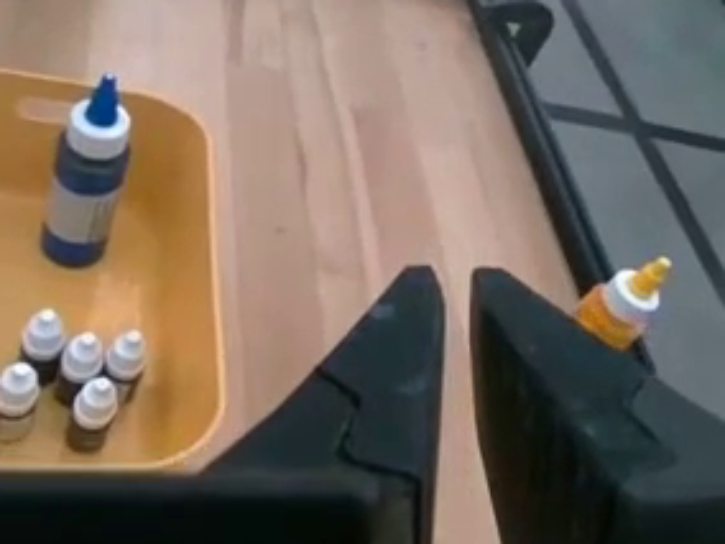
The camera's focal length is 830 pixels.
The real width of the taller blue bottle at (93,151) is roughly 3.3 centimeters.
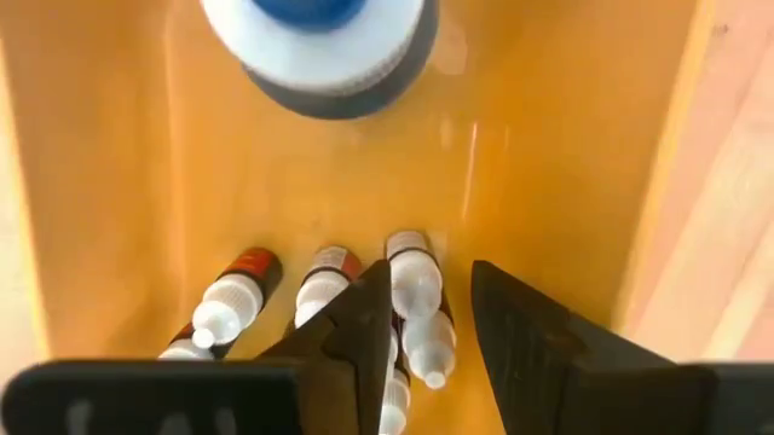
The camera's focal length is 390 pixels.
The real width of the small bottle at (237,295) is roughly 1.7 centimeters.
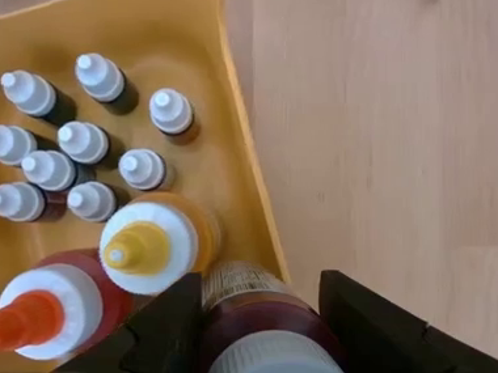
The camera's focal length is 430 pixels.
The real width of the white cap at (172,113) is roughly 1.9 centimeters.
